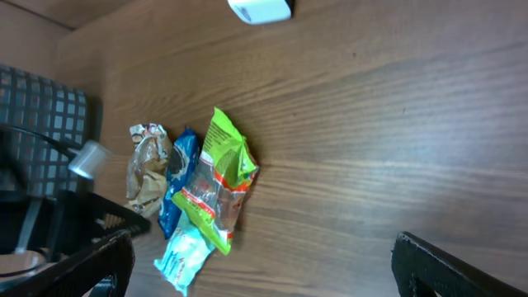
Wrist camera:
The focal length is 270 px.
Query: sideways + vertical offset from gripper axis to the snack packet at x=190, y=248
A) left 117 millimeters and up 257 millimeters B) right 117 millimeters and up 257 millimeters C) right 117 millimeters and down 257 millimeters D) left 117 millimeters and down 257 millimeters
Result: D)
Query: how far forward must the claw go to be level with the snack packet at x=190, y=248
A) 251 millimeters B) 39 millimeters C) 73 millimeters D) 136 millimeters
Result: A)
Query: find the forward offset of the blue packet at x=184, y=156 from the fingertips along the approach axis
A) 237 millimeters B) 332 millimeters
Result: B)
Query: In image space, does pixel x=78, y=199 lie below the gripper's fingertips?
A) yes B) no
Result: B)
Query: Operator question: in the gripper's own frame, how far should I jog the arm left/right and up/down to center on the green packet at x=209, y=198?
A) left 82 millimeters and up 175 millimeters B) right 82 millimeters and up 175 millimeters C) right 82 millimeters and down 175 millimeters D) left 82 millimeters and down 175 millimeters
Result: D)
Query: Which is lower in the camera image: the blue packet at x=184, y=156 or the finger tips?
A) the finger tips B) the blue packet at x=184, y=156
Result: A)
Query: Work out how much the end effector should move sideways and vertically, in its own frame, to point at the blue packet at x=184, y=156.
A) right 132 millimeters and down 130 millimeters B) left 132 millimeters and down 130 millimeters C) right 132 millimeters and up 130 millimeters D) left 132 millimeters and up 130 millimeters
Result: B)
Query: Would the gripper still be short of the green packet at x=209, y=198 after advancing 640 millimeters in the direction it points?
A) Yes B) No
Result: B)
